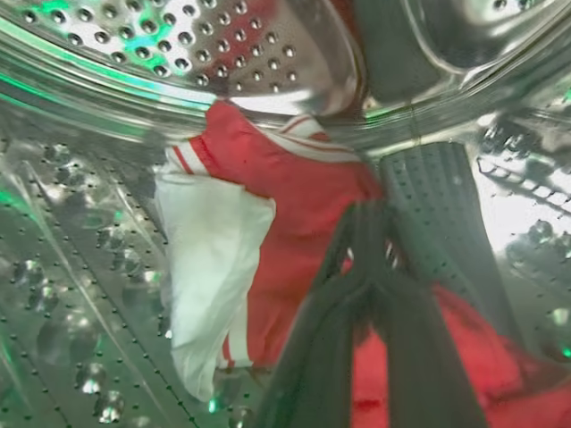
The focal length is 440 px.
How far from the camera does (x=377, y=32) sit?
280 mm

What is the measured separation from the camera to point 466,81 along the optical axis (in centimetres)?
29.7

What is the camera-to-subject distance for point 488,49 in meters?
0.280

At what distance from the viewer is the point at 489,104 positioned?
0.292 meters

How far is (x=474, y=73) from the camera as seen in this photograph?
0.293 meters

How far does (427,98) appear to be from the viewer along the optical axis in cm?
31.2

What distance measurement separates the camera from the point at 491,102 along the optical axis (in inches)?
11.46

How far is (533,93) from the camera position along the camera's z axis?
10.80 inches
